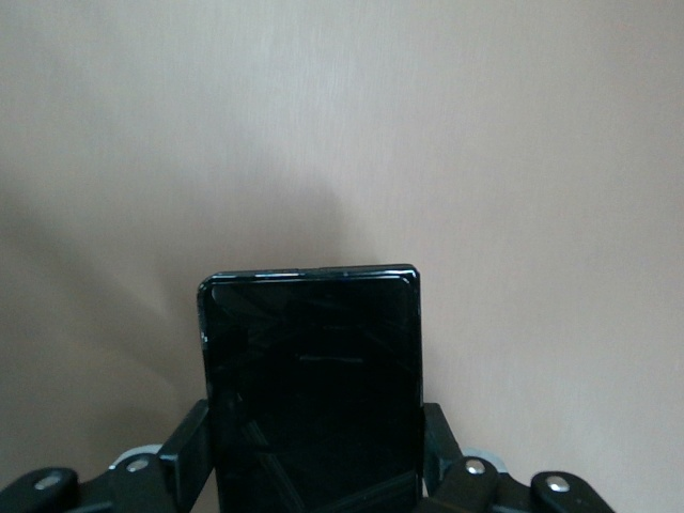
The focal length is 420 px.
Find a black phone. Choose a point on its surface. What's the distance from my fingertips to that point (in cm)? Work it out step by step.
Where the fingertips would meet: pixel (319, 417), depth ≈ 16.4 cm
Black phone: pixel (314, 366), depth ≈ 13.0 cm
Ahead = object depth − fingertip depth = 13.0 − 16.4 = -3.4 cm
Right of the fingertips ≈ 0.1 cm
Down from the fingertips ≈ -2.9 cm
Straight-line distance = √(ahead² + right² + down²) = √((-3.4)² + 0.1² + (-2.9)²) = 4.5 cm
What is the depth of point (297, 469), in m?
0.135
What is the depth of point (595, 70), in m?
0.172
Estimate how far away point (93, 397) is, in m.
0.172
